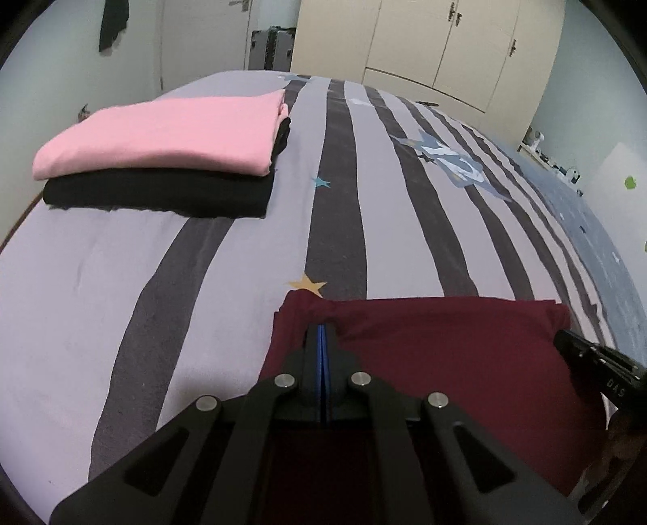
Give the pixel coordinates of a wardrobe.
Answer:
(437, 45)

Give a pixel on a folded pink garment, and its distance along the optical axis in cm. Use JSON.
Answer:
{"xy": [162, 133], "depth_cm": 15.5}

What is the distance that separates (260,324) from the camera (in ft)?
0.41

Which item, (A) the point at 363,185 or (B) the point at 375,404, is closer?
(B) the point at 375,404

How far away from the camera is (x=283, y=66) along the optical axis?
1.04m

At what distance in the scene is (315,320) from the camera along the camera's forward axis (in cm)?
13.3

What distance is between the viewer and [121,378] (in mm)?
89

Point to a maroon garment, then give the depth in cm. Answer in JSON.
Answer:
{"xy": [445, 347], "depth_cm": 13.9}

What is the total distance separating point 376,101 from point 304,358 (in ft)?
1.92

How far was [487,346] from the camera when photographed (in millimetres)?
143

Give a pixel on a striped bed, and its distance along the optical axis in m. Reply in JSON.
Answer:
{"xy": [227, 259], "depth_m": 0.149}

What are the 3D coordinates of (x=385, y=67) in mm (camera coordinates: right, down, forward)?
(350, -1009, 943)

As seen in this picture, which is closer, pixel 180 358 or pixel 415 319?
pixel 180 358

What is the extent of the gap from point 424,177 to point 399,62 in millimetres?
1161

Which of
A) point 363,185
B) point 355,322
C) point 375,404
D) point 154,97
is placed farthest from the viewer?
point 154,97

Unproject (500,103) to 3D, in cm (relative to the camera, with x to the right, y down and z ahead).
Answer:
(110.4, -96.4, 94.4)

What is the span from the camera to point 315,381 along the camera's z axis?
0.259 ft

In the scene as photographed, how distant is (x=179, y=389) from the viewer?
0.313 feet

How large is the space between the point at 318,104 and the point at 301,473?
1.602ft

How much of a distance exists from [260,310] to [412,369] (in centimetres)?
9.3

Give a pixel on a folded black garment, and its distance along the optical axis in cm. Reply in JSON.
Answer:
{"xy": [162, 194], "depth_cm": 15.8}

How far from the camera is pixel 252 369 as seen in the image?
110 millimetres
